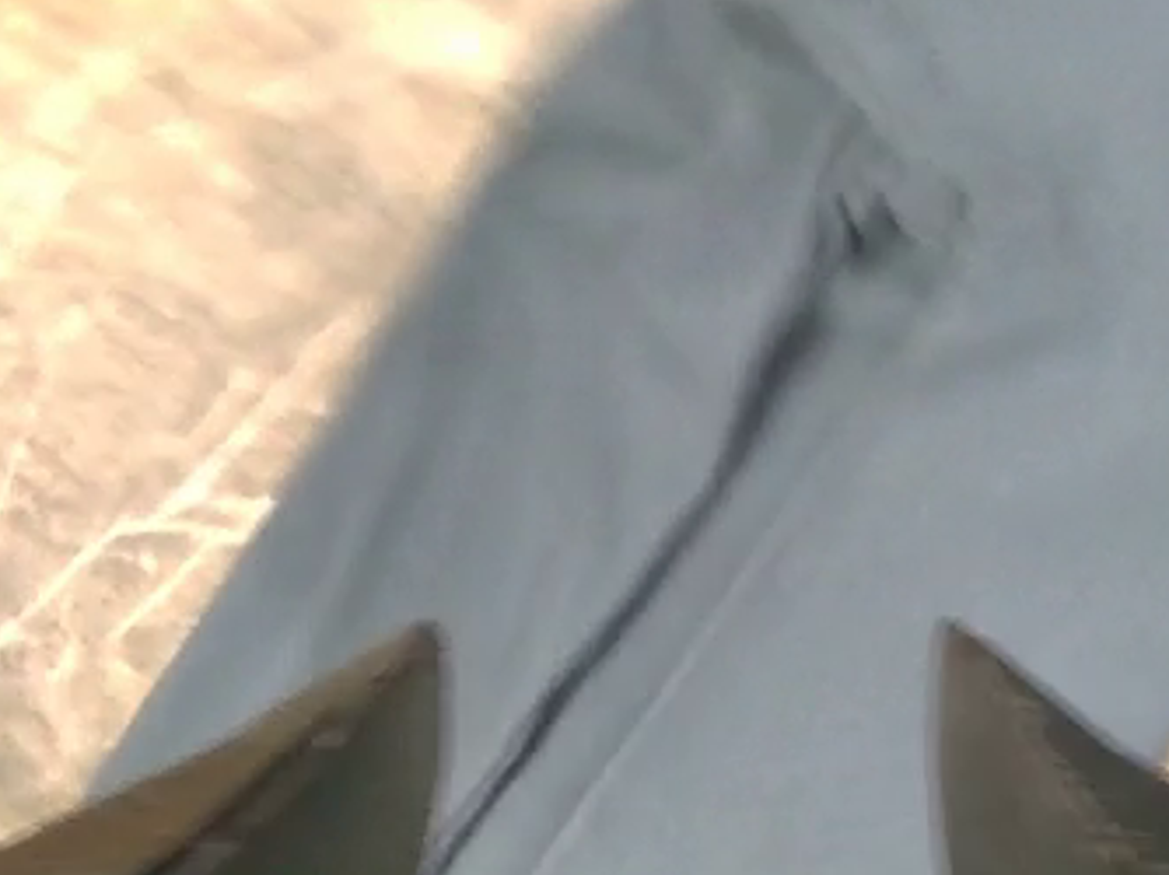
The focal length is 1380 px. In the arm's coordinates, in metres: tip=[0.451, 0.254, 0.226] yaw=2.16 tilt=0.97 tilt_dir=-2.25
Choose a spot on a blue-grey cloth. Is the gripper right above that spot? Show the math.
Blue-grey cloth: pixel (1142, 64)
Where the gripper would land: (1049, 594)
Error right in the image ≈ 0.024 m
Error up in the image ≈ 0.125 m
Image right, in the arm's axes = (cos(yaw), sin(yaw)) = (cos(2.16), sin(2.16)) = (-0.556, 0.831)
Image up, in the arm's axes = (-sin(yaw), cos(yaw)) = (-0.831, -0.556)
Move = error right · image right + error up · image up = 0.024 · (-0.556, 0.831) + 0.125 · (-0.831, -0.556) = (-0.117, -0.050) m
Target = tip + move = (0.451, 0.254) + (-0.117, -0.050) = (0.334, 0.204) m
Length of the move = √((-0.117)² + (-0.050)²) = 0.127 m
Lined up (within 0.02 m)? 0.127 ≥ 0.02, so no
